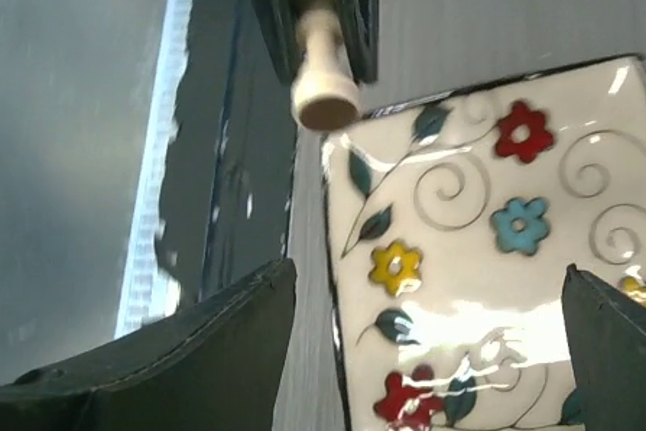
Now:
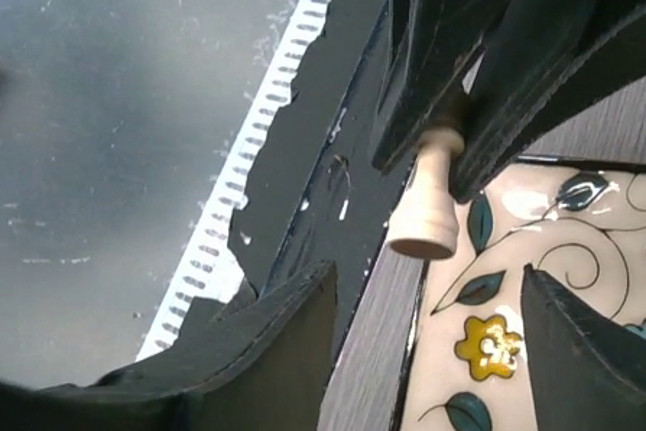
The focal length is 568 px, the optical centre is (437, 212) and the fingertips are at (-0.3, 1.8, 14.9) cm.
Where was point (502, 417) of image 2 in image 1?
[422, 316]
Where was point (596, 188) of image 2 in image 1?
[441, 116]
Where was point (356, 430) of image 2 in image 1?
[312, 377]
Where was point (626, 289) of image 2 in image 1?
[487, 186]
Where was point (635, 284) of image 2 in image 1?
[492, 179]
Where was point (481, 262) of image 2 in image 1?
[371, 204]
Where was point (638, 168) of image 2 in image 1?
[468, 90]
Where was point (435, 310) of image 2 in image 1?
[344, 253]
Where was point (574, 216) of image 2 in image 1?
[431, 143]
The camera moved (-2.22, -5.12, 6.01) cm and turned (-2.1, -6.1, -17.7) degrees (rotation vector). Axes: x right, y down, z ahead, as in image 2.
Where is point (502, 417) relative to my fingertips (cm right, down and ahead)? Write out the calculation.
Match in image 1: (422, 316)
Lens distortion: small
With the camera's turn undone = (422, 316) rotated by (2.1, 6.1, 17.7) degrees = (454, 295)
Disparity in y = 295 − 417 = -122 px
Pixels from centre = 295 − 212 = 83 px
Depth = (focal length × move down − pixels from centre × move ahead) / disparity = (568 × (-5.12) − 83 × 6.01) / (-122) = (-2908.16 − 498.83) / (-122) = -3406.99 / (-122) = 27.9 cm
Right of the camera = (x − centre x) × depth / focal length = (502 − 437) × 27.9 / 568 = 3.2 cm
Down from the camera = (y − centre y) × depth / focal length = (417 − 212) × 27.9 / 568 = 10.1 cm
Offset = (right, down, depth) − fingertips = (3.2, 10.1, 27.9) − (-0.3, 1.8, 14.9) = (3.5, 8.3, 13.0) cm
Between the fingers? no
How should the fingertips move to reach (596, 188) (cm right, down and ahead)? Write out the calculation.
Match in image 1: (441, 116)
Lens distortion: small
With the camera's turn undone = (441, 116) rotated by (2.1, 6.1, 17.7) degrees = (534, 109)
Disparity in y = 109 − 188 = -79 px
Pixels from centre = 109 − 212 = -103 px
Depth = (focal length × move down − pixels from centre × move ahead) / disparity = (568 × (-5.12) − (-103) × 6.01) / (-79) = (-2908.16 − (-619.03)) / (-79) = -2289.13 / (-79) = 29.0 cm
Right of the camera = (x − centre x) × depth / focal length = (596 − 437) × 29.0 / 568 = 8.1 cm
Down from the camera = (y − centre y) × depth / focal length = (188 − 212) × 29.0 / 568 = -1.2 cm
Offset = (right, down, depth) − fingertips = (8.1, -1.2, 29.0) − (-0.3, 1.8, 14.9) = (8.4, -3.0, 14.1) cm
Between the fingers? no
